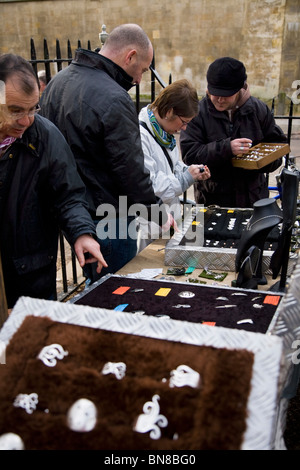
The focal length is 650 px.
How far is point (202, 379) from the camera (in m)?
1.570
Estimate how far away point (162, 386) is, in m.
1.575
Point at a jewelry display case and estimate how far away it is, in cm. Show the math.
Pixel: (260, 156)
Opposite edges: (232, 164), (289, 147)
Size in the image = √((289 − 232)² + (164 − 147)²) = 59 px
True size ≈ 29.4 cm
Depth = focal length × true size / size in the image = 650 × 29.4 / 59 = 323.9 cm
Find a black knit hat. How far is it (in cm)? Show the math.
Pixel: (225, 76)
Opposite edges: (208, 90), (242, 63)
Size in the image = √((242 − 208)² + (90 − 63)²) = 43 px
True size ≈ 21.1 cm
Depth = focal length × true size / size in the image = 650 × 21.1 / 43 = 319.0 cm
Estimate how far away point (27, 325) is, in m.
1.715
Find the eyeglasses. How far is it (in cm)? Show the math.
Pixel: (23, 114)
Opposite edges: (9, 116), (40, 109)
Size in the image = √((40 − 9)² + (116 − 109)²) = 32 px
True size ≈ 10.5 cm
Depth = focal length × true size / size in the image = 650 × 10.5 / 32 = 213.3 cm
